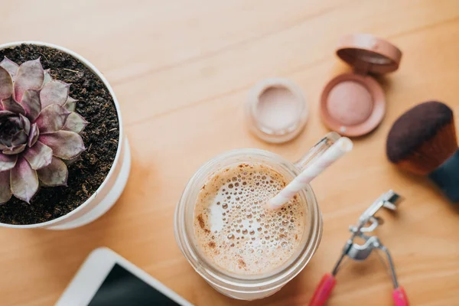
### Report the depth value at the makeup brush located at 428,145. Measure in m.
0.447 metres.

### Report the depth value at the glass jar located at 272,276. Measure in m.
0.405 metres.

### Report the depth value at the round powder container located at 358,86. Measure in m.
0.472 metres.

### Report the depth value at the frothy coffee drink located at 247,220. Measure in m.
0.425 metres.

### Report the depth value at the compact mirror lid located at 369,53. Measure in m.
0.461 metres.

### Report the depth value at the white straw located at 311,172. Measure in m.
0.363 metres.

